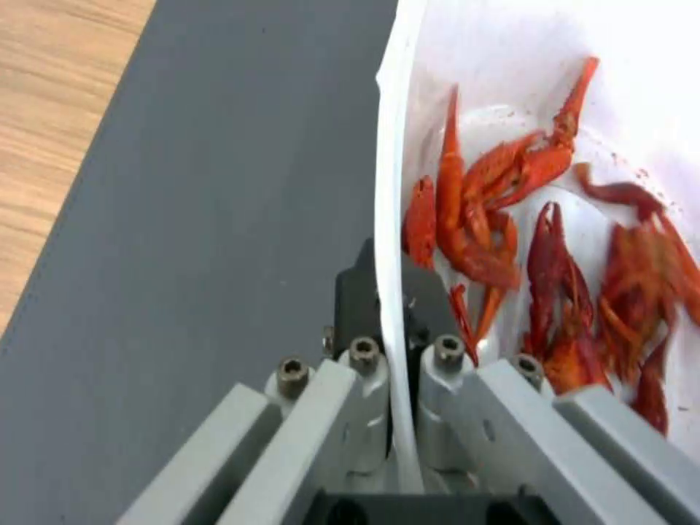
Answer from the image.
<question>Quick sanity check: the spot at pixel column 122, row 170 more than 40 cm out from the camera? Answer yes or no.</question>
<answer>No.</answer>
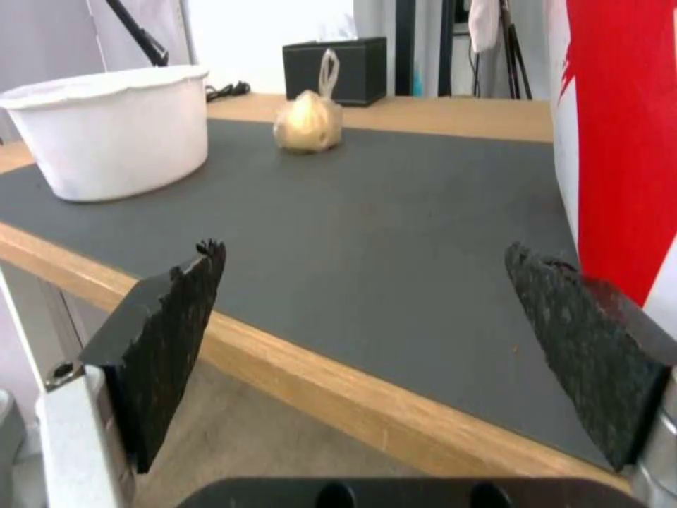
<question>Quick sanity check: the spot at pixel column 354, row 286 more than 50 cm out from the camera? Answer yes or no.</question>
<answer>No.</answer>
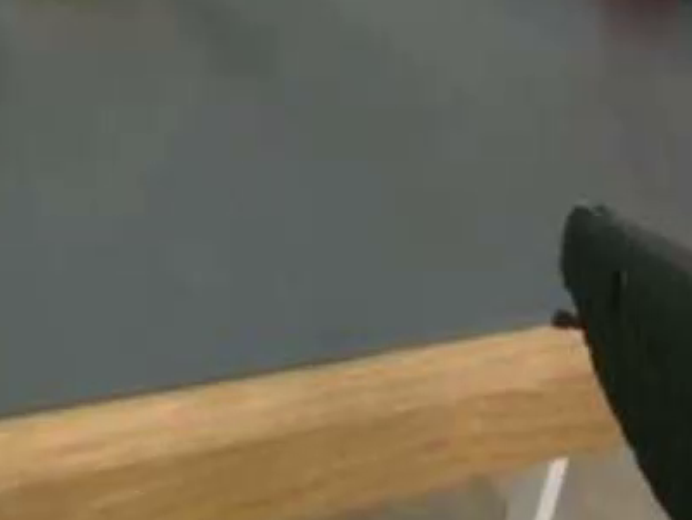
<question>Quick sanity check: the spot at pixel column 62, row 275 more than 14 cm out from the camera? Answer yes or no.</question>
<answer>Yes.</answer>
